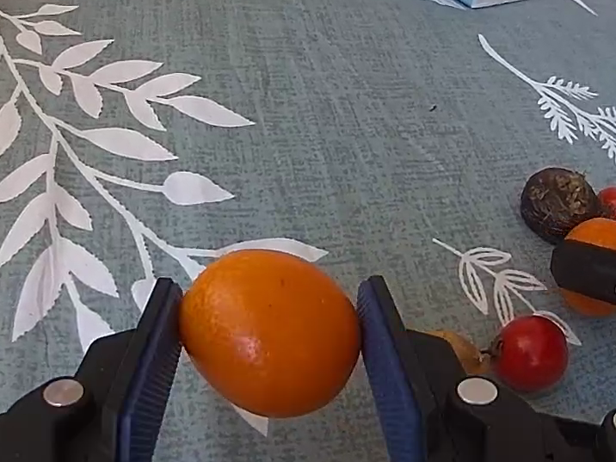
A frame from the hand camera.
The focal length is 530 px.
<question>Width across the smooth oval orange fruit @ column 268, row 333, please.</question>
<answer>4.0 cm</answer>
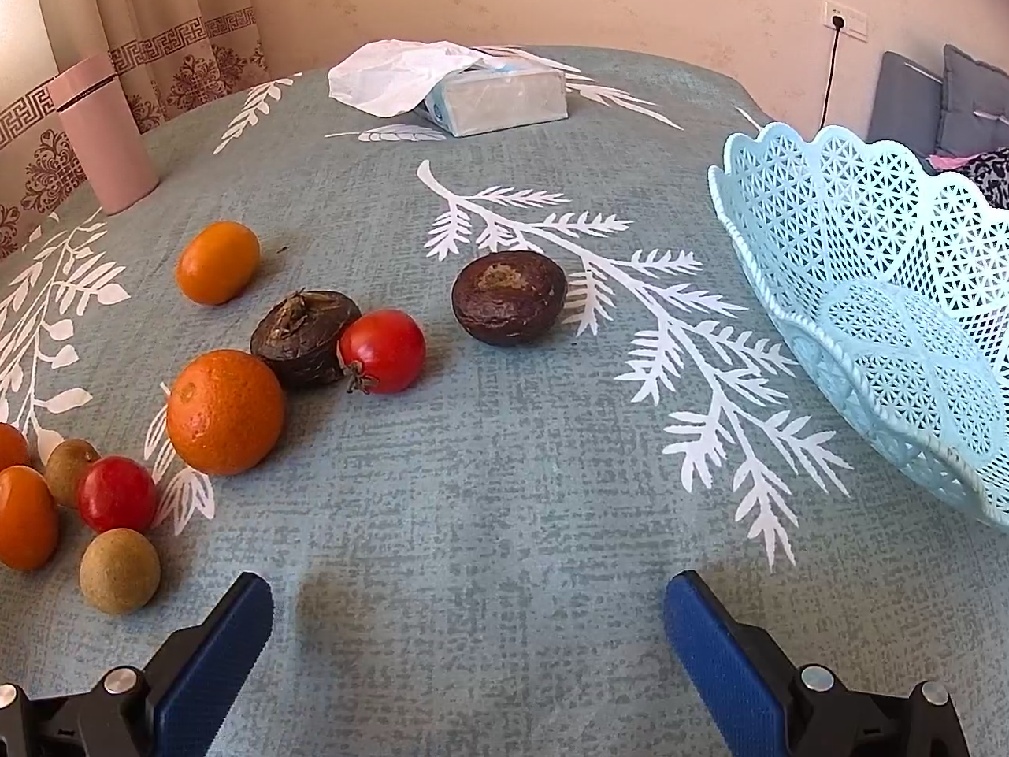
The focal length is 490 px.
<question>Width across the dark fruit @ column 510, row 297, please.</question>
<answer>3.8 cm</answer>
